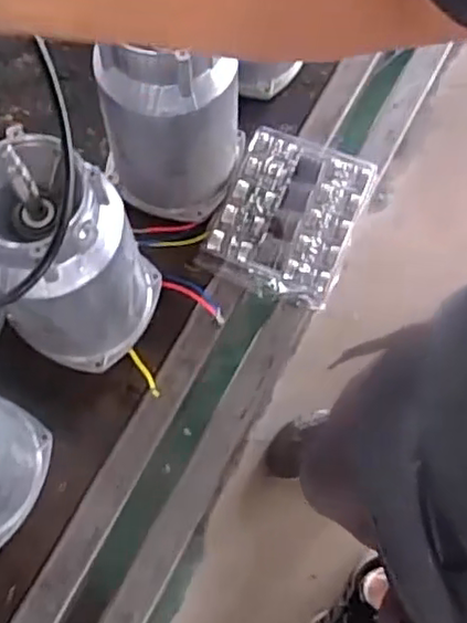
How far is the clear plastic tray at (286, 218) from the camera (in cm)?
69.2
